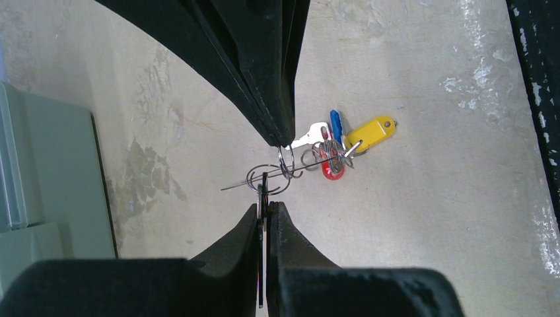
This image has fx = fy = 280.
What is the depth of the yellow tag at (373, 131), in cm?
26.4
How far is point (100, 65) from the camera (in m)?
0.407
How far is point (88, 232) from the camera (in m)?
0.366
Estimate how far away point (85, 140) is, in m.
0.388
